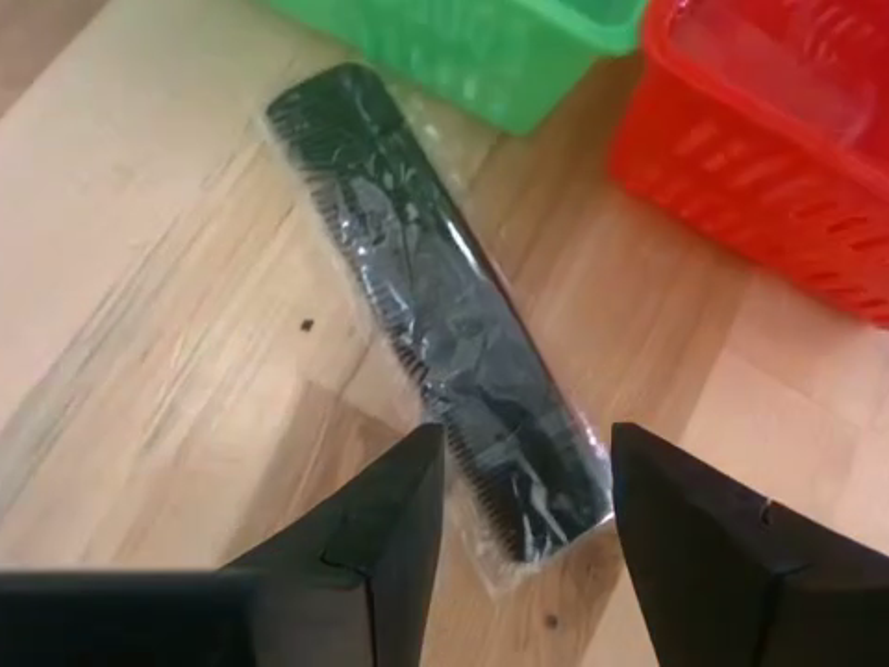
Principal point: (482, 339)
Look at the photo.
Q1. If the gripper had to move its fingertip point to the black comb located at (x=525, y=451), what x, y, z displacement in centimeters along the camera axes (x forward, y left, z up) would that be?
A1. (2.8, 0.0, -0.6)

